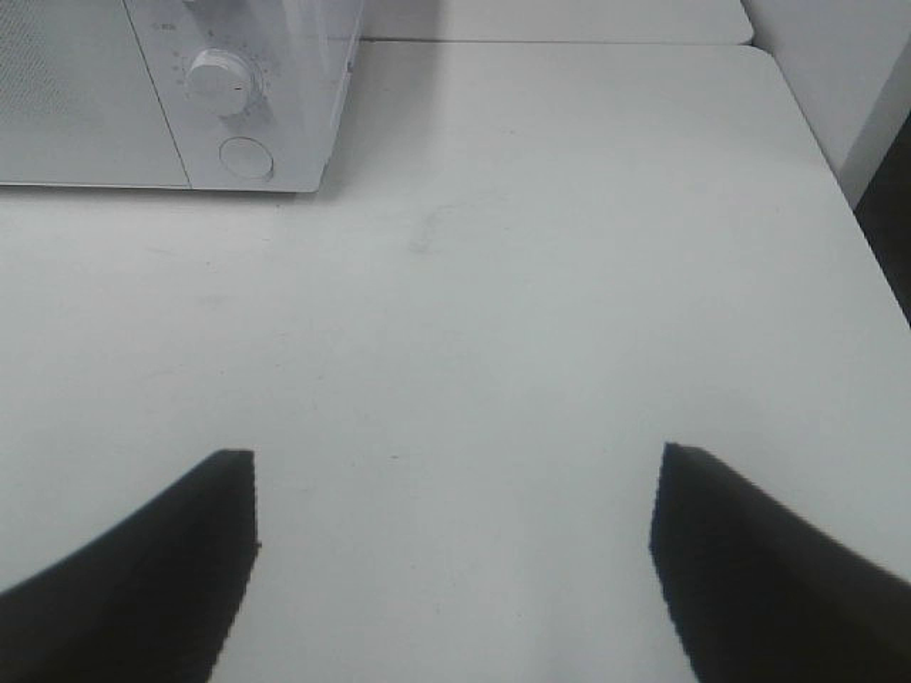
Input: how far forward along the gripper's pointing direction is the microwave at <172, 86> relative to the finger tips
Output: about 14.9 in
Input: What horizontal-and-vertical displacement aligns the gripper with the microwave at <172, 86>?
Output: 6.8 in to the left, 1.8 in up
